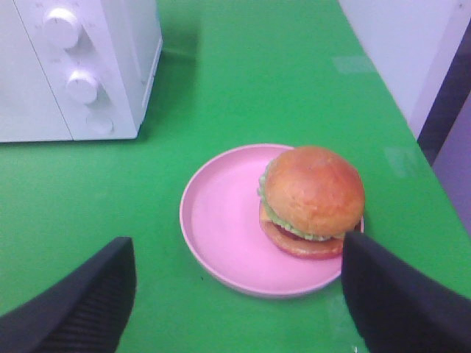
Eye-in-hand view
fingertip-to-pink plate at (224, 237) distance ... 12.0 inches
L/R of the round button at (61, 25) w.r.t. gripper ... Left
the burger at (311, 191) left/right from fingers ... Right: 2.9 inches
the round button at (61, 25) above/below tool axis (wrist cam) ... Up: 2.7 inches
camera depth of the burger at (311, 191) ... 13.3 inches
